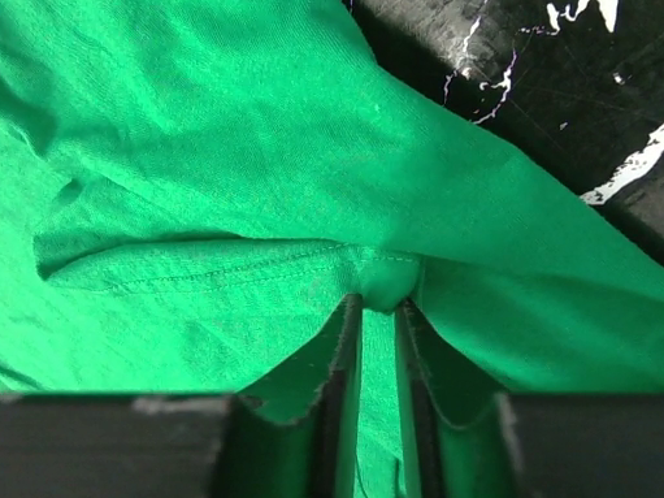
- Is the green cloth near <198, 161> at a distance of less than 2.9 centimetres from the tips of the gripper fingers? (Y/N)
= N
